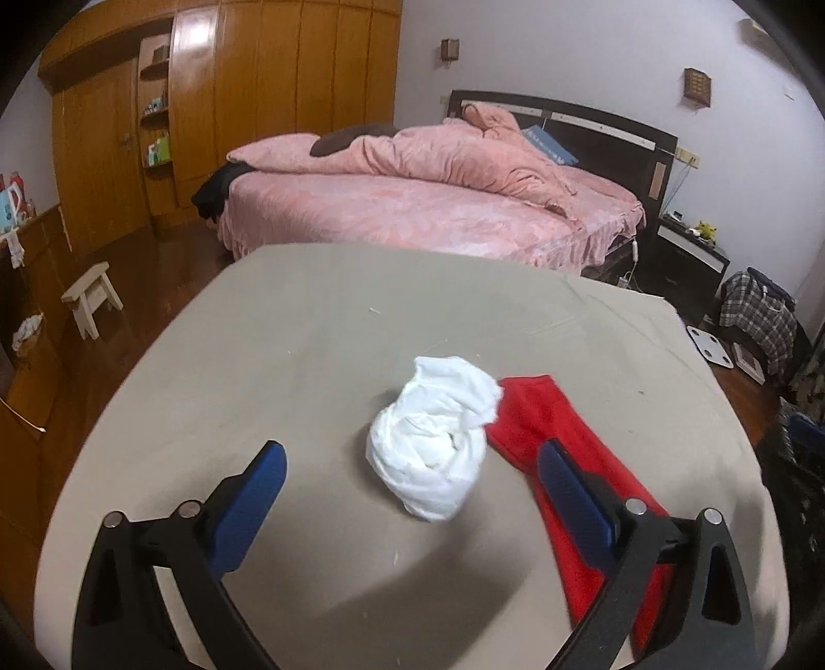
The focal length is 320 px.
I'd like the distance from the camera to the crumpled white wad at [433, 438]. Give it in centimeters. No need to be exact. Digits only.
13

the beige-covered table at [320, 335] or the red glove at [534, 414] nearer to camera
red glove

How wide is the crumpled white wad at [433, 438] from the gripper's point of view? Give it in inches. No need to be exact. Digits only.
2

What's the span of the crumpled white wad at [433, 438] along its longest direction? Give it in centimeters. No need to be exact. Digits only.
7

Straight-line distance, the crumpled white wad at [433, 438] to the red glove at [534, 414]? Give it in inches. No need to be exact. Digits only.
3

